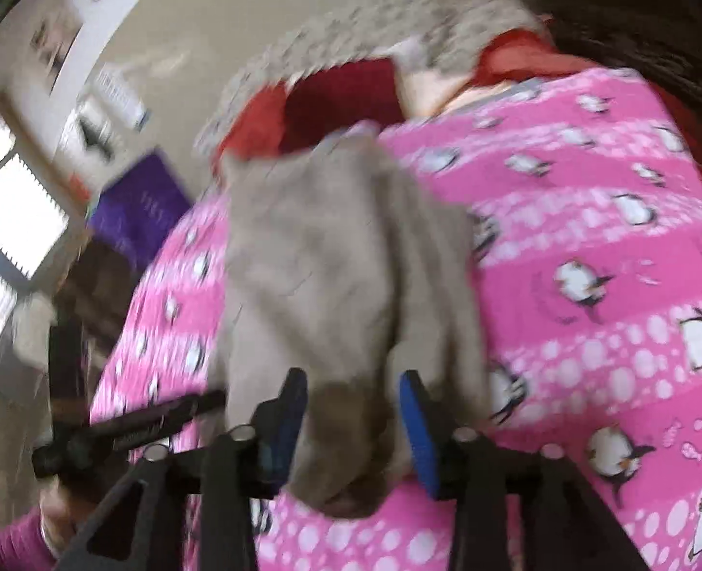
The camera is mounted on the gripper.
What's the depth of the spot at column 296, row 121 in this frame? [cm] about 72.4 cm
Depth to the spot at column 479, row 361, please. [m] about 0.171 m
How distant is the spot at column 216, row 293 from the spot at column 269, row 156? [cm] about 59.2 cm
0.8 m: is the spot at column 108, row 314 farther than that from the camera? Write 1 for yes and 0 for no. 1
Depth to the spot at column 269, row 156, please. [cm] about 81.0 cm
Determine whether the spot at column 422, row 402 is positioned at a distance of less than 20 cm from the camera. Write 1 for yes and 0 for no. 1
